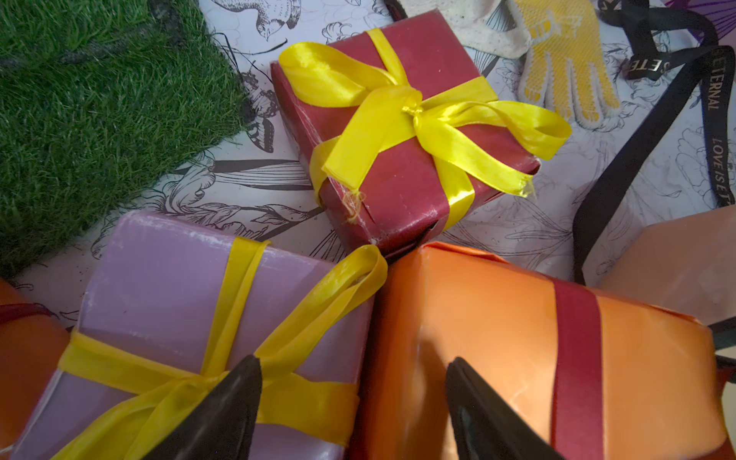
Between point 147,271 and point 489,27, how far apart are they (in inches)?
15.31

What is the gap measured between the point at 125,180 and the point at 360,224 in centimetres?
18.7

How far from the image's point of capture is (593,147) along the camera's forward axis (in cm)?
28.3

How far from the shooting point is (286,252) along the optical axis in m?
0.13

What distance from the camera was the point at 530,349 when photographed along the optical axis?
104 millimetres

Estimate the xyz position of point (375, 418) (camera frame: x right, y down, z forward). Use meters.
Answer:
(0.009, 0.079, 0.113)

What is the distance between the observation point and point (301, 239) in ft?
0.70

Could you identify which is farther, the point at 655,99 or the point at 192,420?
the point at 655,99

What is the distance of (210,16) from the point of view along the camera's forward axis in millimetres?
255

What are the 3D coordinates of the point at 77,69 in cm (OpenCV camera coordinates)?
(-21.3, -11.2, 19.7)

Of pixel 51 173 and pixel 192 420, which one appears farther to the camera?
pixel 51 173

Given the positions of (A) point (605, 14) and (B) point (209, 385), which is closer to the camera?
(B) point (209, 385)

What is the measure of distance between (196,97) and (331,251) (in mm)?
168

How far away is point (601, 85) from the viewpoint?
0.983ft

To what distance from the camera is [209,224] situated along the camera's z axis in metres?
0.20

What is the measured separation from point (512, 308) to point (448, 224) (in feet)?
0.23

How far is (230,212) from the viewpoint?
210mm

